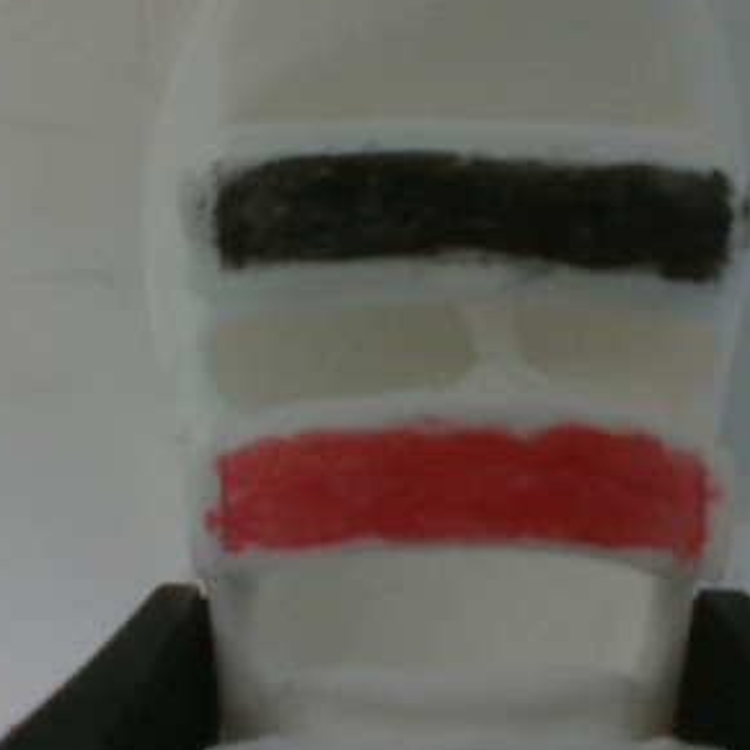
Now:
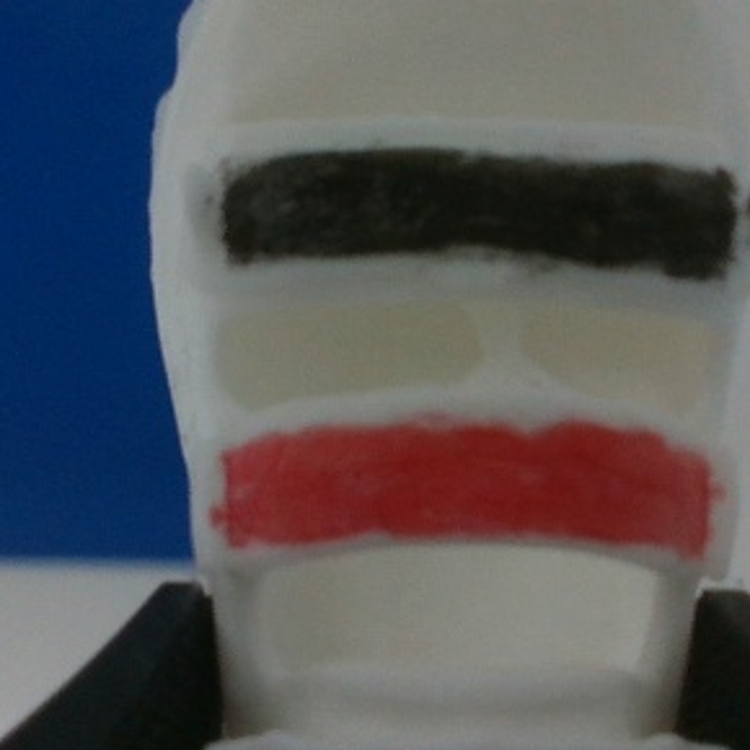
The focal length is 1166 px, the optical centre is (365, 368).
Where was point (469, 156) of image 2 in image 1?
moved
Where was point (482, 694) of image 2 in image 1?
moved
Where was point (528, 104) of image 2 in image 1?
moved
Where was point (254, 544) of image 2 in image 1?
moved
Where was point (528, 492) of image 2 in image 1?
moved
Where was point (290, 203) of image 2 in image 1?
moved
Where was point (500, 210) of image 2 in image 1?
moved
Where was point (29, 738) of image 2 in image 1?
on the gripper
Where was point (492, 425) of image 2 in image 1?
moved
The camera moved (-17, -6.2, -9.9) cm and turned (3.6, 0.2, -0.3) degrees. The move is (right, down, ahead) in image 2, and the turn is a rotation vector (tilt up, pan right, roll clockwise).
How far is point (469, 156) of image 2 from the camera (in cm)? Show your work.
Same point in image 1: it moved, so can't triangulate
Depth by eye ≈ 8.4 cm
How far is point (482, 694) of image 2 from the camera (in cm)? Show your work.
Same point in image 1: it moved, so can't triangulate
Depth by eye ≈ 8.7 cm
